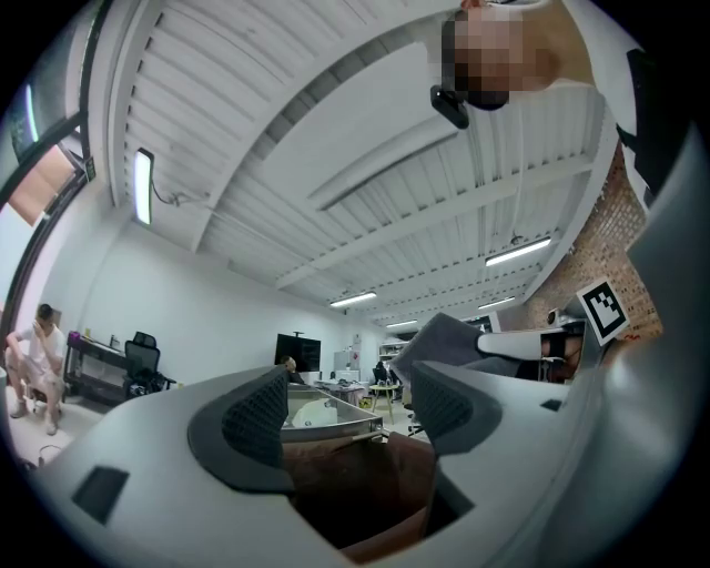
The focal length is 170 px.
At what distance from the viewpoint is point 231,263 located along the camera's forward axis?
2.888 m

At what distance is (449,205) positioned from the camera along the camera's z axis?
5.632ft

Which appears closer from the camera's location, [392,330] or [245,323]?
[245,323]

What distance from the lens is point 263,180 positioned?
1507 mm

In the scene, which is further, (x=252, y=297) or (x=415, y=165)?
(x=252, y=297)

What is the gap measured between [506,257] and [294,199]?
3.107 meters

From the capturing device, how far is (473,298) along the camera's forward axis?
4602 mm

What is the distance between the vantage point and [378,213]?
2.003 meters

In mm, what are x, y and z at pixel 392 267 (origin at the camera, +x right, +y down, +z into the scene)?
(752, -275, 3207)

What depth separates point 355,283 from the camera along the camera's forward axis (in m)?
3.864

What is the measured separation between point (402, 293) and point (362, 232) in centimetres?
247.2

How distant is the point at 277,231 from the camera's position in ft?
7.397

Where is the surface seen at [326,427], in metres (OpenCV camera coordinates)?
(-0.066, 0.358, 0.331)

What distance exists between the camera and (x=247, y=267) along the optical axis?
3127mm

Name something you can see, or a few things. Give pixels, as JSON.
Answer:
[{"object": "cloth", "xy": [442, 333]}]

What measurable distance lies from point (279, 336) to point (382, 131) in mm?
3198

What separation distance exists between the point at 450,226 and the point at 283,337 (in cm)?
337.5
